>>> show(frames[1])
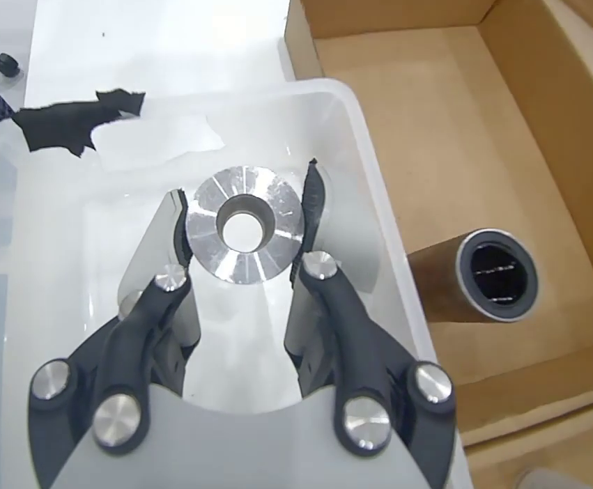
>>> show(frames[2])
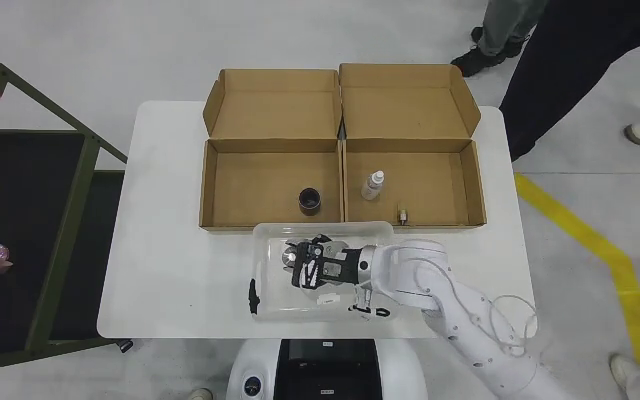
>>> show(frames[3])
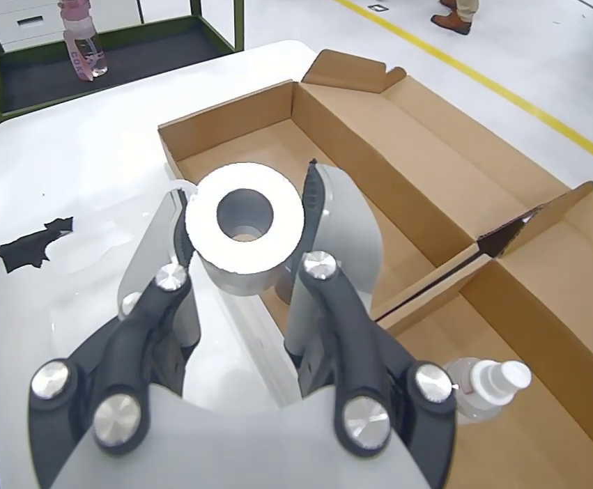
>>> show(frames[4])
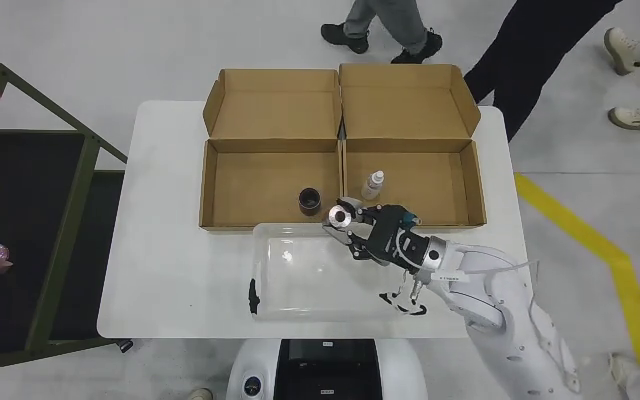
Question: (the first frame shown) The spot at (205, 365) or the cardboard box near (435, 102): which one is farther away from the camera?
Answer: The cardboard box near (435, 102) is further away.

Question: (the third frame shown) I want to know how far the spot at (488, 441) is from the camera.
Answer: Depth: 312 millimetres.

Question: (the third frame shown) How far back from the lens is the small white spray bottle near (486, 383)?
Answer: About 217 millimetres.

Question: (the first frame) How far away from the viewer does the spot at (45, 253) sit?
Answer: I'd estimate 199 millimetres.

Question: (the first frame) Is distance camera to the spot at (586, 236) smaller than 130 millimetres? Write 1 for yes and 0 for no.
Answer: 0

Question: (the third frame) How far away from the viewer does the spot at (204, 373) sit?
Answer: Somewhere near 319 millimetres.

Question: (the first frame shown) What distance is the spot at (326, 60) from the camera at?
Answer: 287 millimetres from the camera.

